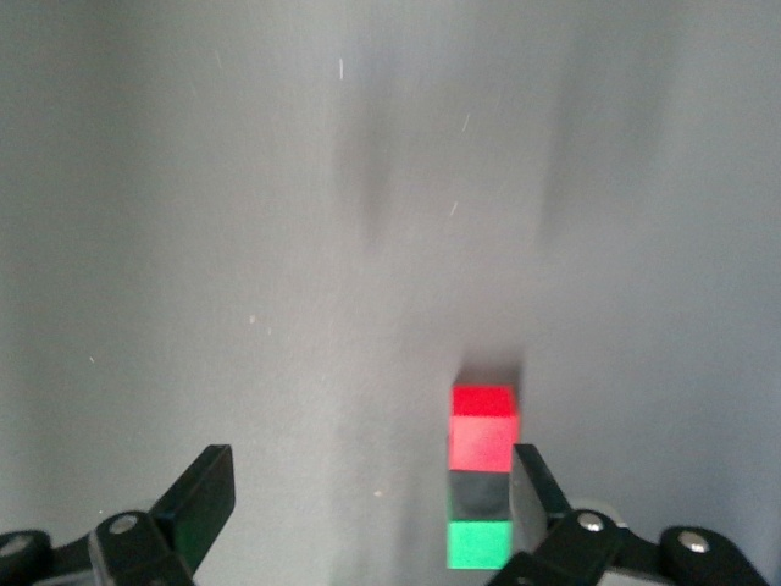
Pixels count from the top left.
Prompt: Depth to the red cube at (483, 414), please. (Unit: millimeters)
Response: approximately 254 millimeters

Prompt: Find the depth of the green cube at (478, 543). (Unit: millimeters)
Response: approximately 258 millimeters

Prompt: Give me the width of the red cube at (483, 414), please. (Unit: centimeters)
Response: approximately 4 centimeters

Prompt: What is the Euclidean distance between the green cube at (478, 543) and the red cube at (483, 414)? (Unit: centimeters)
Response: approximately 7 centimeters

